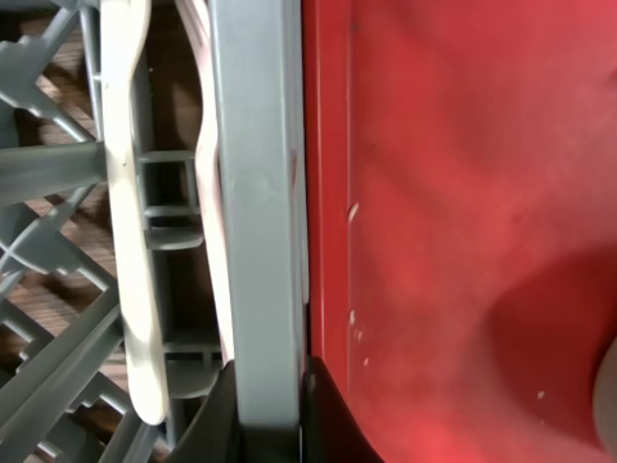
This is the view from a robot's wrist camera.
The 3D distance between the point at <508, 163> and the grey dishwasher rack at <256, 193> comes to 12.4 centimetres.
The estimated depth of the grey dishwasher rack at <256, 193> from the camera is 6.1 centimetres.
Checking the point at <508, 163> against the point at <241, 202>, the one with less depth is the point at <241, 202>.
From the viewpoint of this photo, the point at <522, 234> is 16.1 centimetres away.
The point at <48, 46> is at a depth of 13.2 centimetres.
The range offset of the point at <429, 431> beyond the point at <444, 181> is 2.5 centimetres.
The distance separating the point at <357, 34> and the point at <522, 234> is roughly 9.5 centimetres.
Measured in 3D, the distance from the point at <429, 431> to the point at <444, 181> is 10.7 centimetres.
